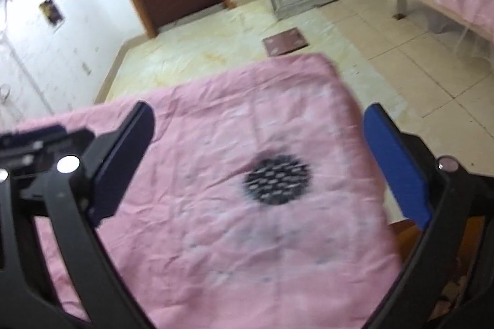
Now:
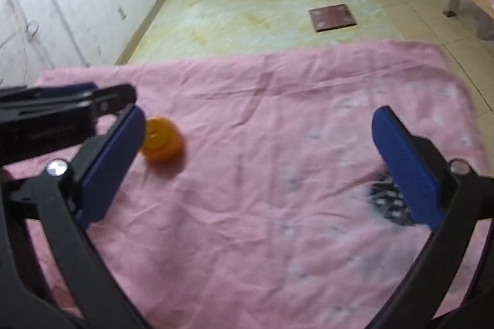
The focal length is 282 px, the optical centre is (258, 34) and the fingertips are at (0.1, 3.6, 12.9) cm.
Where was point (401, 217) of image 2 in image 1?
[268, 197]
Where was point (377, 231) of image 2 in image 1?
[246, 209]
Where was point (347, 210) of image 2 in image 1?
[226, 195]
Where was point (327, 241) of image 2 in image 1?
[210, 218]
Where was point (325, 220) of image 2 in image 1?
[210, 203]
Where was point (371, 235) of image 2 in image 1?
[242, 212]
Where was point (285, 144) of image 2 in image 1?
[184, 150]
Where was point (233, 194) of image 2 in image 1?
[149, 191]
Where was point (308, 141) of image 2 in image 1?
[201, 146]
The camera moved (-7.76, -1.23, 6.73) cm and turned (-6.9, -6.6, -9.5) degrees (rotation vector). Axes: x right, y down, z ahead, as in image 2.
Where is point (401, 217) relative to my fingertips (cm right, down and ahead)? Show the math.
Same point in image 1: (268, 197)
Lens distortion: too large to triangulate
Depth by eye: about 13.1 cm
Right of the camera: about 8.9 cm
Down from the camera: about 11.4 cm
Offset = (right, down, depth) - fingertips = (8.9, 11.4, 13.1) - (0.1, 3.6, 12.9) = (8.8, 7.8, 0.2) cm
Between the fingers? no
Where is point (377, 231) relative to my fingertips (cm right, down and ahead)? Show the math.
Same point in image 1: (246, 209)
Lens distortion: too large to triangulate
Depth by eye: about 12.7 cm
Right of the camera: about 7.1 cm
Down from the camera: about 11.9 cm
Offset = (right, down, depth) - fingertips = (7.1, 11.9, 12.7) - (0.1, 3.6, 12.9) = (7.0, 8.3, -0.2) cm
Between the fingers? no
